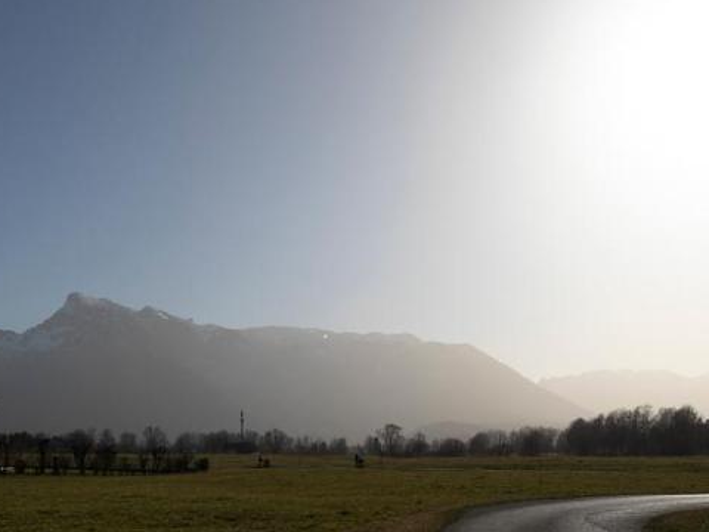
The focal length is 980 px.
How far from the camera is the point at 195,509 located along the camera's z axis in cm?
3547

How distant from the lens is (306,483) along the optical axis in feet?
197

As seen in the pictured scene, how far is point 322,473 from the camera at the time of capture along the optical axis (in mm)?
78877

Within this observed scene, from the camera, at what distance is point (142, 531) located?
27.4m

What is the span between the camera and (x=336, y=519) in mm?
32441

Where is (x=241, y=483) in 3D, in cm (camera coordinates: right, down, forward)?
(-696, 1302, 5911)

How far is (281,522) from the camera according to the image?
31.0 metres

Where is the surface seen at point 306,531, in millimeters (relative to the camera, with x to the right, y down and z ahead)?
(-1480, 7498, 28322)

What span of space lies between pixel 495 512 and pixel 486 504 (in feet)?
13.0

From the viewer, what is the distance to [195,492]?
47420mm

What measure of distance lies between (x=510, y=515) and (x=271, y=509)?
27.3 feet

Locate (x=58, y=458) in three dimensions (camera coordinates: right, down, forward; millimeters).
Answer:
(-22666, 14715, 73213)

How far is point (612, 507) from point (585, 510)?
209cm

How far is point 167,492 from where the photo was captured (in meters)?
47.2

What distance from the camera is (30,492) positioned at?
4603cm
